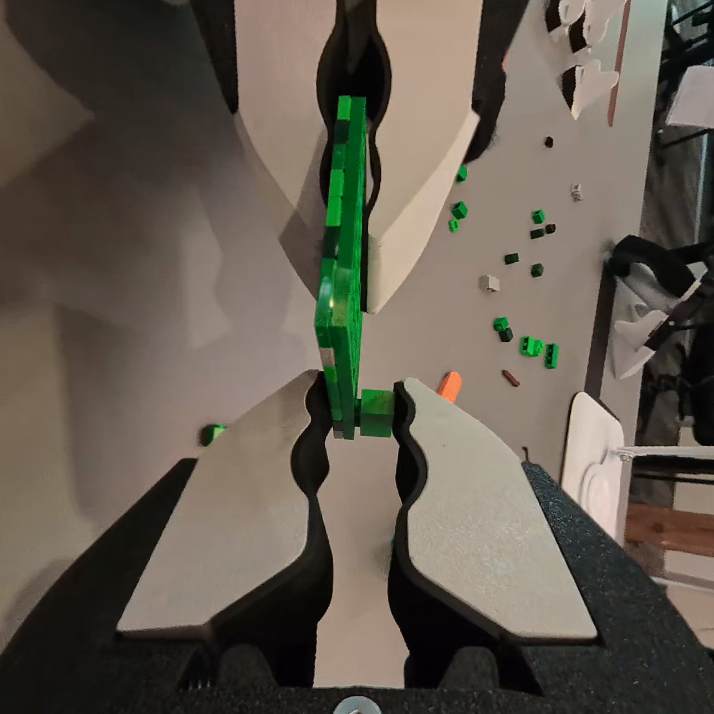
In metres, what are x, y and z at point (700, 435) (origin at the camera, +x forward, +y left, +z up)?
(1.945, -1.537, -0.366)

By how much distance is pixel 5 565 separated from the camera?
0.515ft

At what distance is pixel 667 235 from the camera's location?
3.39 m

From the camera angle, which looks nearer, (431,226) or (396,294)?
(431,226)

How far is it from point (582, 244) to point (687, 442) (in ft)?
12.34

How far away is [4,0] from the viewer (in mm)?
186

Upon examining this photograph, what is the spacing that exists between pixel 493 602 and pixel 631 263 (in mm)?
633

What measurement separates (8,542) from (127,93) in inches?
7.50

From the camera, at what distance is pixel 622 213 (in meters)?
0.64

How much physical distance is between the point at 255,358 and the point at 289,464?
0.15 metres

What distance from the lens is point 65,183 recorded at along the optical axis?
191 mm

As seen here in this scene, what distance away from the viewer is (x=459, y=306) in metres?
0.36

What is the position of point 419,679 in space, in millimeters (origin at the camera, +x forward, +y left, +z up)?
(281, -44, -225)

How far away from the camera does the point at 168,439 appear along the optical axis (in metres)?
0.20

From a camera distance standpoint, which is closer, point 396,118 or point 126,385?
point 396,118

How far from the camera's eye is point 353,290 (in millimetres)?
104

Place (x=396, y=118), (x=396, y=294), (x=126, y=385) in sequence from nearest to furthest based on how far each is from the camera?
1. (x=396, y=118)
2. (x=126, y=385)
3. (x=396, y=294)

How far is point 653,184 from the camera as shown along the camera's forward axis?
3260 mm

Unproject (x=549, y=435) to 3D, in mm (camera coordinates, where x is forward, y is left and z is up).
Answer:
(452, -199, -84)

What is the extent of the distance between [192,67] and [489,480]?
0.24m

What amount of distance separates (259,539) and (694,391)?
2026 mm

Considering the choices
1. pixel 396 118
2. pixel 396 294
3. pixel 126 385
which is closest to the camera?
pixel 396 118
